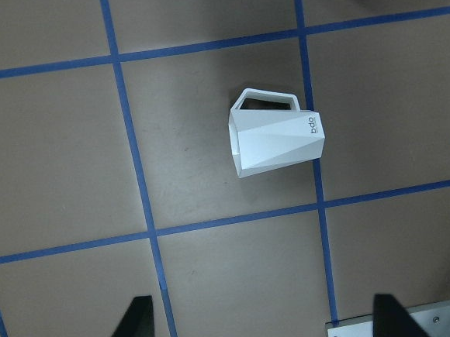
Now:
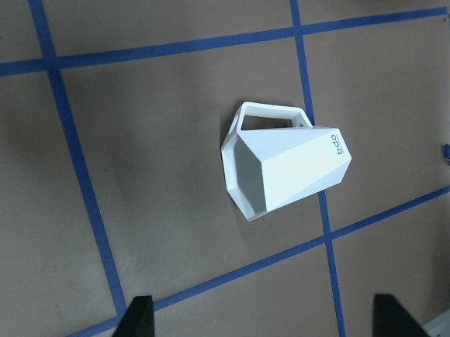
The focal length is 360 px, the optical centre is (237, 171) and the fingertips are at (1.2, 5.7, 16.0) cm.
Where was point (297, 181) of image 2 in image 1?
[270, 150]
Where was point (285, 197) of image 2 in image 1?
[255, 162]
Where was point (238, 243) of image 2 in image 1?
[239, 196]
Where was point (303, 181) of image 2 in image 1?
[274, 151]
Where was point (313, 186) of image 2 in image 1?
[285, 157]
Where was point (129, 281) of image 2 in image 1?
[157, 209]
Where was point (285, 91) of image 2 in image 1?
[287, 80]
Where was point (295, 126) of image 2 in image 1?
[288, 109]
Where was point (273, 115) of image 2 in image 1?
[270, 99]
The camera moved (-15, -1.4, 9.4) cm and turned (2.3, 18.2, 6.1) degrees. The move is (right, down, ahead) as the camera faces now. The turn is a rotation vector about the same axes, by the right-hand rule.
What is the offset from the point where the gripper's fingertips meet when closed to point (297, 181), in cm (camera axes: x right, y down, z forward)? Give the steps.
Match in image 1: (270, 150)
Lens distortion: small
Without the rotation = (270, 150) rotated by (-2.3, -18.2, -6.1) degrees = (153, 167)
Parallax in x = 153 − 297 = -144 px
Pixels from centre = 153 − 237 = -84 px
Depth = (focal length × move right − pixels from centre × move ahead) ÷ parallax = (360 × (-15) − (-84) × 9.4) ÷ (-144) = (-5400 − (-789.6)) ÷ (-144) = -4610.4 ÷ (-144) = 32.0 cm
Right of the camera = (x − centre x) × depth ÷ focal length = (297 − 237) × 32.0 ÷ 360 = 5.3 cm
Down from the camera = (y − centre y) × depth ÷ focal length = (181 − 171) × 32.0 ÷ 360 = 0.9 cm
From the fingertips = (right, down, depth) − fingertips = (5.3, 0.9, 32.0) − (1.2, 5.7, 16.0) = (4.1, -4.8, 16.0) cm
Would the fingertips close on that exact spot? no
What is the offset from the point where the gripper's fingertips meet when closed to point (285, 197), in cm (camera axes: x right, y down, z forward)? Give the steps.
Match in image 1: (255, 162)
Lens distortion: small
Without the rotation = (255, 162) rotated by (-2.3, -18.2, -6.1) degrees = (138, 181)
Parallax in x = 138 − 285 = -147 px
Pixels from centre = 138 − 237 = -99 px
Depth = (focal length × move right − pixels from centre × move ahead) ÷ parallax = (360 × (-15) − (-99) × 9.4) ÷ (-147) = (-5400 − (-930.6)) ÷ (-147) = -4469.4 ÷ (-147) = 30.4 cm
Right of the camera = (x − centre x) × depth ÷ focal length = (285 − 237) × 30.4 ÷ 360 = 4.1 cm
Down from the camera = (y − centre y) × depth ÷ focal length = (197 − 171) × 30.4 ÷ 360 = 2.2 cm
From the fingertips = (right, down, depth) − fingertips = (4.1, 2.2, 30.4) − (1.2, 5.7, 16.0) = (2.9, -3.5, 14.4) cm
Would the fingertips close on that exact spot? no
